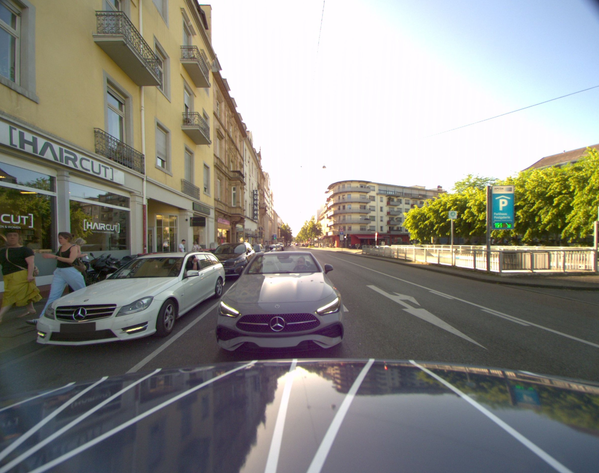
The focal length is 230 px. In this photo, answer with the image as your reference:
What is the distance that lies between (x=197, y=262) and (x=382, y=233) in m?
63.5

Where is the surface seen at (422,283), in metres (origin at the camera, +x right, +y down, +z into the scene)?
(5.05, 1.94, 9.38)

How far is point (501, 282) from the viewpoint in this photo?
9.10 meters

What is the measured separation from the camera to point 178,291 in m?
4.42

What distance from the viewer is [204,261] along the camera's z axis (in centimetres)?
645

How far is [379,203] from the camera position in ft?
214

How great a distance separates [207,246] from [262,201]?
32477 mm

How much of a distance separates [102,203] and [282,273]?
10.7 m

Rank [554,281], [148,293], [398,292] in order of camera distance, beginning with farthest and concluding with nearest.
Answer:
1. [554,281]
2. [398,292]
3. [148,293]

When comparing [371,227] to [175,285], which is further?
[371,227]

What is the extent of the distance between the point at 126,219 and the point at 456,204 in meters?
32.1

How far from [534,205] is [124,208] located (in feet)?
93.9

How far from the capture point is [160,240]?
1542 centimetres

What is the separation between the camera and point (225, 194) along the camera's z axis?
2209cm

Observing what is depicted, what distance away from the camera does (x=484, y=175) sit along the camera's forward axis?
45.5 meters

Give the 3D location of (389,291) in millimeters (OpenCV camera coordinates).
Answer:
(3006, 1849, 7585)

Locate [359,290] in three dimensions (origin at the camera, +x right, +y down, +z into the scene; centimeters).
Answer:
(209, 187, 785)

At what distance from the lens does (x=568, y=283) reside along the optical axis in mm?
8545

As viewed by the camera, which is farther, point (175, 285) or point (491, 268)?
point (491, 268)

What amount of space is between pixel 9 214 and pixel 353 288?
14415mm

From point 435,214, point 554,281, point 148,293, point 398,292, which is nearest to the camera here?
point 148,293

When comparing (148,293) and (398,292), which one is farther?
(398,292)

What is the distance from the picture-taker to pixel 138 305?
11.5 ft
